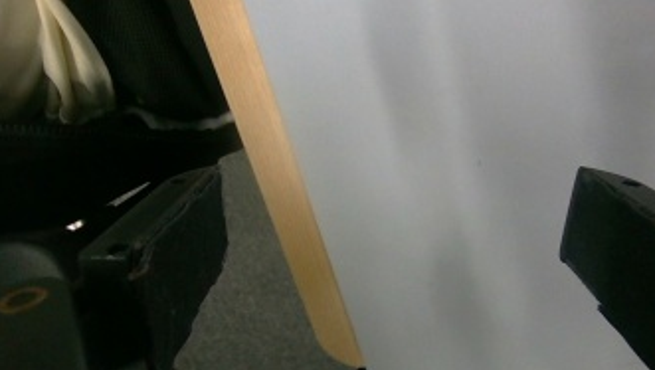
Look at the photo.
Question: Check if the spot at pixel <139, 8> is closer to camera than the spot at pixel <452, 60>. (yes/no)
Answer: no

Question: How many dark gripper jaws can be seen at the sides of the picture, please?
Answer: Two

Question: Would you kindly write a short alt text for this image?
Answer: A robot gripper's view over a pale, smooth surface with a light wood-coloured edge, with grey flooring below.

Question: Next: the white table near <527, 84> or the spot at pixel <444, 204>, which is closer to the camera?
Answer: the white table near <527, 84>

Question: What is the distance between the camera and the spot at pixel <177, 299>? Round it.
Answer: about 8cm

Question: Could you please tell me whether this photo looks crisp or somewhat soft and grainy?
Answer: Somewhat soft and grainy

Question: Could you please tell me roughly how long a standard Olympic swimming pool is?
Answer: 50 metres

